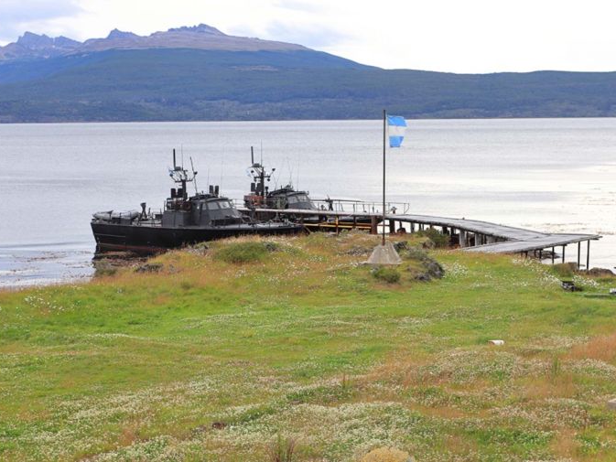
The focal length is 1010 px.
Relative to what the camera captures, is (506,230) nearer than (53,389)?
No

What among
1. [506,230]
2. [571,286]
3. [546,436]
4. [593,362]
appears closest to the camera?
[546,436]

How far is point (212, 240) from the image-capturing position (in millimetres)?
70054

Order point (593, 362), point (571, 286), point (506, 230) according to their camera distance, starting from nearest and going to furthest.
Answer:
point (593, 362) → point (571, 286) → point (506, 230)

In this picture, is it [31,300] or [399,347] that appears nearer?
[399,347]

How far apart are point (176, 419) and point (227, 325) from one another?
12131mm

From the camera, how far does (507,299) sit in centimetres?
3393

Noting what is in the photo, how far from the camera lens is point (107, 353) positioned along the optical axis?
25.7 meters

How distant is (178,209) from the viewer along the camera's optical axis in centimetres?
7333

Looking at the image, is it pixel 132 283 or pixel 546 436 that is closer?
pixel 546 436

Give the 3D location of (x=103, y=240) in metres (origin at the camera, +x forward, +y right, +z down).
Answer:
(79.73, -16.05, 0.72)

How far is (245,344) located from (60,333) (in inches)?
252

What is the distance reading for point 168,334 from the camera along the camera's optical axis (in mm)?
30129

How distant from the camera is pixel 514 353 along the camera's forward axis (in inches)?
932

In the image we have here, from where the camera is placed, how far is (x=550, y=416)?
17593 mm

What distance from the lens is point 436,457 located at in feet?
50.4

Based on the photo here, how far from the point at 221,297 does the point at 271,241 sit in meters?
13.1

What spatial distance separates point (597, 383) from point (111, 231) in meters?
62.2

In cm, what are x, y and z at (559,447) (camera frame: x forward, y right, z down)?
(1572, 396, 341)

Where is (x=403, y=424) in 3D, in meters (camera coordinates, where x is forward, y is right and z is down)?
(17.27, 1.64, 3.32)

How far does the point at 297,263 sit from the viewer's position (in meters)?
44.9

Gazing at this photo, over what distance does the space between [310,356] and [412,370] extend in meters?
3.95

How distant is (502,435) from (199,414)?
18.7 feet
